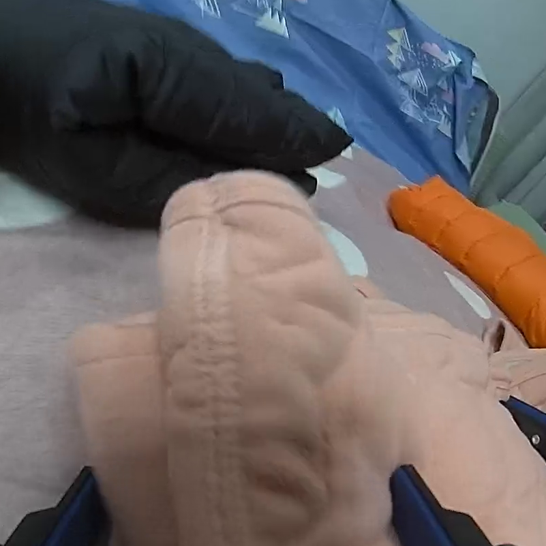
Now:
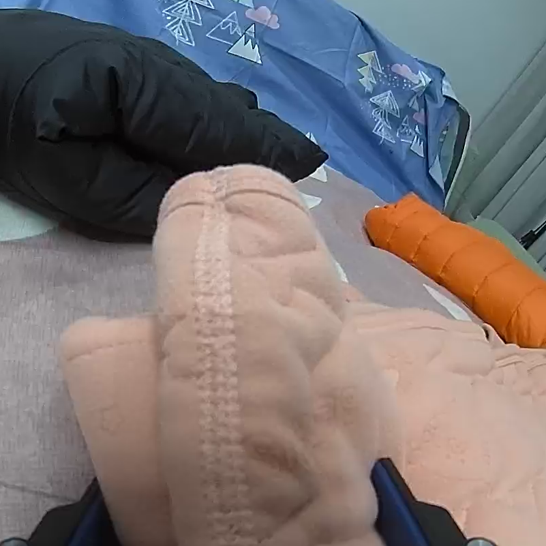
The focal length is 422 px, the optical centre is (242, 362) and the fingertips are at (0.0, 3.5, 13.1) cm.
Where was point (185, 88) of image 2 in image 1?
[208, 73]
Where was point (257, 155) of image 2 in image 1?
[281, 139]
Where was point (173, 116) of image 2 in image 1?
[195, 102]
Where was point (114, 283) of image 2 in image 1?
[133, 272]
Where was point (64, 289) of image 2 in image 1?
[82, 278]
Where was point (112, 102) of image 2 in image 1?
[131, 90]
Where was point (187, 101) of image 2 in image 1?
[209, 86]
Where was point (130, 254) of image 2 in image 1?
[150, 241]
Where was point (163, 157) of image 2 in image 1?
[185, 143]
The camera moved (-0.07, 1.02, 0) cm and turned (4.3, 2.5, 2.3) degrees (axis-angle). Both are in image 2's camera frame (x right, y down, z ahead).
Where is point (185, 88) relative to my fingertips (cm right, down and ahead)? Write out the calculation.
Same point in image 1: (208, 73)
Lens distortion: too large to triangulate
Estimated depth ≈ 17.0 cm
Right of the camera ≈ -2.7 cm
Down from the camera ≈ -13.1 cm
From the fingertips = (right, down, depth) − fingertips = (-2.7, -13.1, 17.0) − (0.0, 3.5, 13.1) = (-2.7, -16.6, 3.9) cm
Between the fingers? no
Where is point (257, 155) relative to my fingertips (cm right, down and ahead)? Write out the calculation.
Same point in image 1: (281, 139)
Lens distortion: too large to triangulate
Estimated depth ≈ 22.8 cm
Right of the camera ≈ 0.9 cm
Down from the camera ≈ -12.3 cm
From the fingertips = (right, down, depth) − fingertips = (0.9, -12.3, 22.8) − (0.0, 3.5, 13.1) = (0.9, -15.8, 9.7) cm
Between the fingers? no
